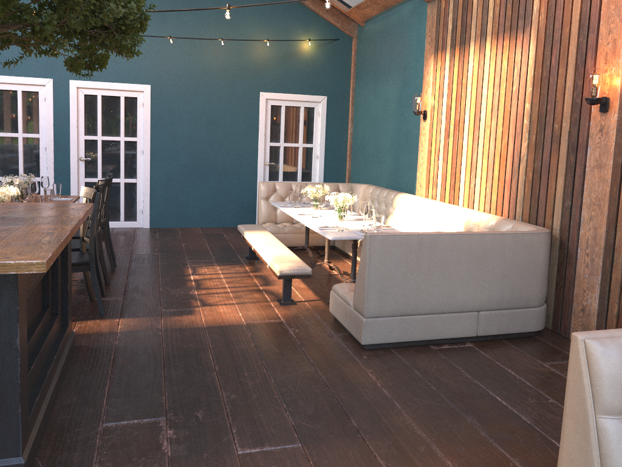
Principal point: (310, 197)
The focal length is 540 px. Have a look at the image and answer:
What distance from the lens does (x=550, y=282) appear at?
4495 mm

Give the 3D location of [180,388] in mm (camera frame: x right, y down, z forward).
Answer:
(-777, 1142, 3205)

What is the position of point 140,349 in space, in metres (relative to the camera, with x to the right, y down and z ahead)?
(-1.20, 1.06, 3.76)

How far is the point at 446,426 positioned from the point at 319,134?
662cm

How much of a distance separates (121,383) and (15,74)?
613 centimetres

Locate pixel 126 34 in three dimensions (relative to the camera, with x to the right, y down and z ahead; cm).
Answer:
(-110, -97, 320)

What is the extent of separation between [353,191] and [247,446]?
18.3 feet

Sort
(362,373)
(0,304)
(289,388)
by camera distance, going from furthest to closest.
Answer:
(362,373) > (289,388) > (0,304)

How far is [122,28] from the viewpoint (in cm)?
310

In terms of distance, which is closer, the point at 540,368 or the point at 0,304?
the point at 0,304

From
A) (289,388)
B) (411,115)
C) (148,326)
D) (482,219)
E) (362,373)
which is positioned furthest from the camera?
(411,115)

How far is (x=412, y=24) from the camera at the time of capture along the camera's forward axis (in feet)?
23.2

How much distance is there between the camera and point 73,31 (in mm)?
3189

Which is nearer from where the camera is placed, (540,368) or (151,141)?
(540,368)

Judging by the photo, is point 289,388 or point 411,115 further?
point 411,115

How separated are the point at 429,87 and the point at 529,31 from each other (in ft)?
5.99

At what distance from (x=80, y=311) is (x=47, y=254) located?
2.53 meters

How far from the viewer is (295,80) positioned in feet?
29.0

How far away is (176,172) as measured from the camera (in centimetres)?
847

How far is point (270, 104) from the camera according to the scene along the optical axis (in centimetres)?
879

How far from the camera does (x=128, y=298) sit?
4887 mm

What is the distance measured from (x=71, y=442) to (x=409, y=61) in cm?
595

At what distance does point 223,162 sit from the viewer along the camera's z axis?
8.67m
